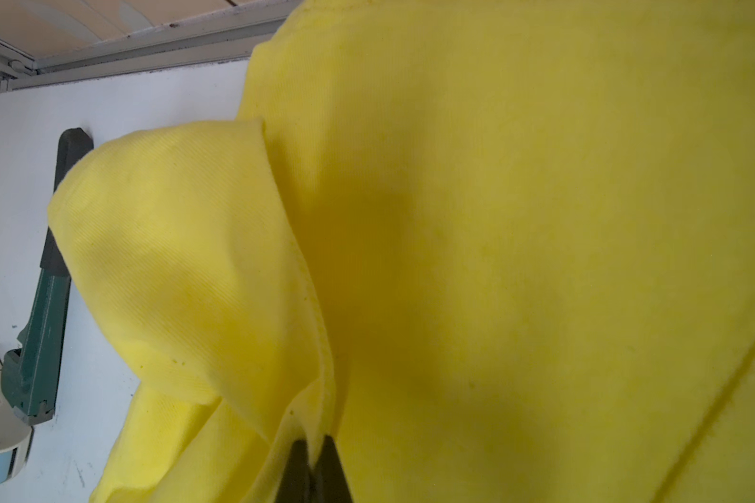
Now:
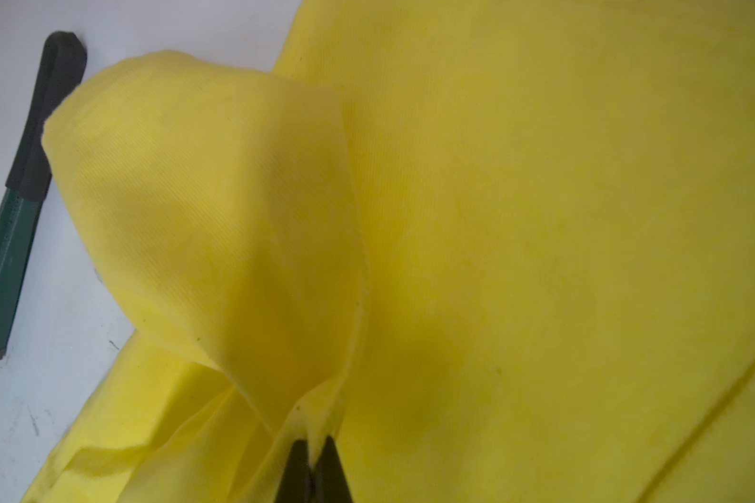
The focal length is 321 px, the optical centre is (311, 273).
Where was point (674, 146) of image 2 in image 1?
[608, 139]
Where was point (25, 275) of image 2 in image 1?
[64, 341]
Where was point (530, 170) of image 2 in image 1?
[467, 187]
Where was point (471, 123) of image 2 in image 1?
[406, 150]
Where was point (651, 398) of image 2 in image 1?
[627, 412]
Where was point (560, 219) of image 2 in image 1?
[503, 232]
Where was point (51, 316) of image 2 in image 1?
[85, 376]
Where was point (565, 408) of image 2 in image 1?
[537, 430]
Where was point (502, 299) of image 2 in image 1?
[459, 320]
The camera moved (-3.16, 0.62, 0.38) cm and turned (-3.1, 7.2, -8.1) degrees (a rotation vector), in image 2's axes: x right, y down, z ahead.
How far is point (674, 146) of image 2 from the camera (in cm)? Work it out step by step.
In image 1: (608, 139)
Lens distortion: small, but non-square pixels can throw off triangulation
Depth: about 9.6 cm
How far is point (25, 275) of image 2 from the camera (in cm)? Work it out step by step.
In image 1: (64, 341)
Lens distortion: small
Without the rotation = (64, 341) rotated by (3.1, -7.2, 8.1) degrees = (-12, 288)
Shift in x = -12 - 25 = -37 px
Pixels from centre = -12 - 311 = -323 px
Depth = (focal length * move right - pixels from centre * move ahead) / shift = (321 * (-3.16) - (-323) * 0.38) / (-37) = (-1014.36 - (-122.74)) / (-37) = -891.62 / (-37) = 24.1 cm
